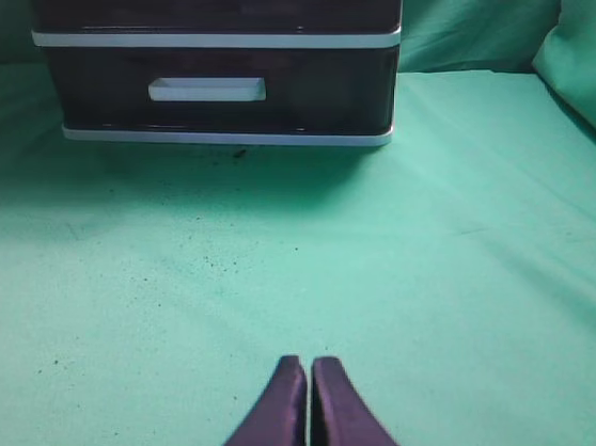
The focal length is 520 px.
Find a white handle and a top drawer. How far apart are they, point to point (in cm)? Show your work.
White handle: at (166, 90), depth ≈ 45.0 cm
Top drawer: at (206, 16), depth ≈ 43.8 cm
Difference across the image ≈ 6.9 cm
Depth difference = 45.0 − 43.8 = 1.2 cm
Total distance = √(difference across the image² + depth difference²) = √(6.9² + 1.2²) = 7.0 cm
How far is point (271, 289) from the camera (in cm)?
32.8
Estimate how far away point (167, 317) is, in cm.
31.1
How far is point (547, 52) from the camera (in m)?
0.589
